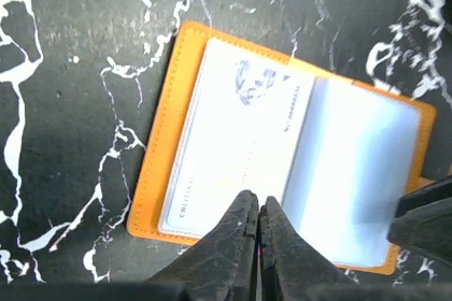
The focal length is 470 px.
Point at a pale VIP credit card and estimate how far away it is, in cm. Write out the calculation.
Position in the image: (249, 97)
Edges: (181, 133), (292, 162)
Size in the image = sqrt((292 - 181)**2 + (162 - 133)**2) = 115 px
Actual size ~ 5.9 cm
Depth = focal length * actual size / size in the image = 470 * 5.9 / 115 = 24.1 cm
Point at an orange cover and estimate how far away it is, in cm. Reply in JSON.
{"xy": [195, 32], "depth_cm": 21.8}
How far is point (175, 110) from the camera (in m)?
0.221
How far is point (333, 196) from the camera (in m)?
0.252
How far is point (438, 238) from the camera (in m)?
0.221
